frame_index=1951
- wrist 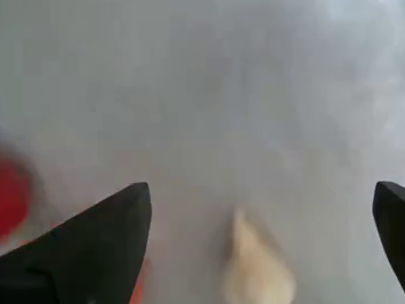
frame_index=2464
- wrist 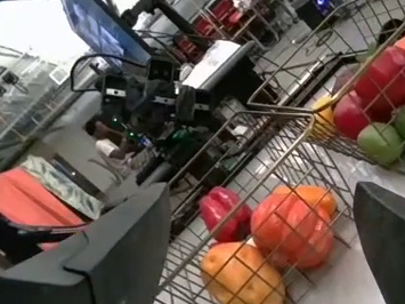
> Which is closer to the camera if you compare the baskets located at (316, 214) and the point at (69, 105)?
baskets located at (316, 214)
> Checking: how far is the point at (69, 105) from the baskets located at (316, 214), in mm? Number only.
4111
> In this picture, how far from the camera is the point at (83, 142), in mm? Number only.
4200
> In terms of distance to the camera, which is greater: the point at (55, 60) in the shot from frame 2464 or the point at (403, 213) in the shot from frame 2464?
point at (55, 60) in the shot from frame 2464
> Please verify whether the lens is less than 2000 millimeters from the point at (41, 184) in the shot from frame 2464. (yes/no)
No
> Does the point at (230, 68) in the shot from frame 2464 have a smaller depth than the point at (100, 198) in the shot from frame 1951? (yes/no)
No
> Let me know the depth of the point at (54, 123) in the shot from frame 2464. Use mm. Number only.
4138
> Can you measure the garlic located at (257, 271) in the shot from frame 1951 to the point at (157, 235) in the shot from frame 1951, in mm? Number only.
82
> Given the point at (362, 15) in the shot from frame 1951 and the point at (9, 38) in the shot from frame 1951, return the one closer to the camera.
point at (362, 15) in the shot from frame 1951
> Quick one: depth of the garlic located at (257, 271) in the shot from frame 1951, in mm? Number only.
225
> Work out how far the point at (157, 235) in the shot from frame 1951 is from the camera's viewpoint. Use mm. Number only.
273
